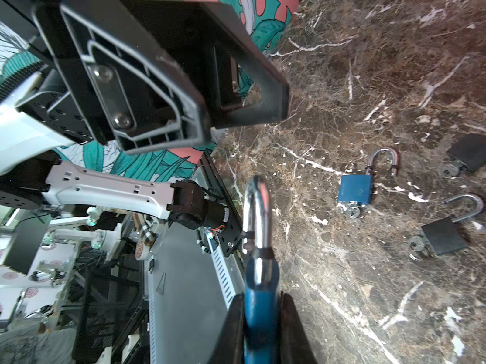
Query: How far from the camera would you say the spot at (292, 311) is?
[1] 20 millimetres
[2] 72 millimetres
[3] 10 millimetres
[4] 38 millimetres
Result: [2]
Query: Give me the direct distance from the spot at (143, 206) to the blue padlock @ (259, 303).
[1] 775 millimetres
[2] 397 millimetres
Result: [2]
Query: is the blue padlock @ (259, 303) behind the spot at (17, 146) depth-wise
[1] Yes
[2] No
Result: [2]
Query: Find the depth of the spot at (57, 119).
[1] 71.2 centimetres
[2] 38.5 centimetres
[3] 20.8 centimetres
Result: [3]
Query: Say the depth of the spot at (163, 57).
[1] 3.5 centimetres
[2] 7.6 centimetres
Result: [2]
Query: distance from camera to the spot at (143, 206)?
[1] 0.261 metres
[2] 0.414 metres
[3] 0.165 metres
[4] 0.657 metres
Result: [2]
